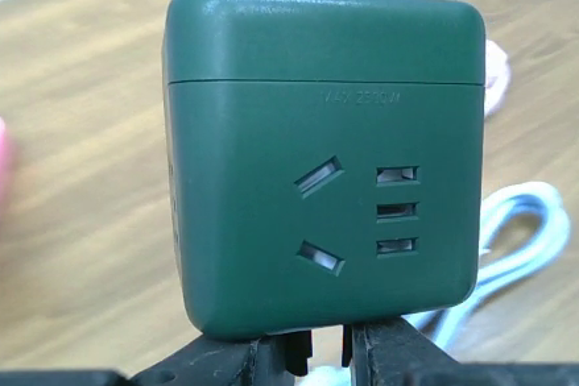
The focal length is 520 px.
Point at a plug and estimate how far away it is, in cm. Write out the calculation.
Position in the image: (325, 108)
Edge pixels: (169, 161), (480, 161)
Size in pixels = 480 - 169 = 311 px
Real size ≈ 5.2 cm
Depth = focal length · real size / size in pixels = 520 · 5.2 / 311 = 8.7 cm
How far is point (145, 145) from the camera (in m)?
0.363
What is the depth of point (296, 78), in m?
0.078
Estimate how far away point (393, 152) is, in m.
0.085
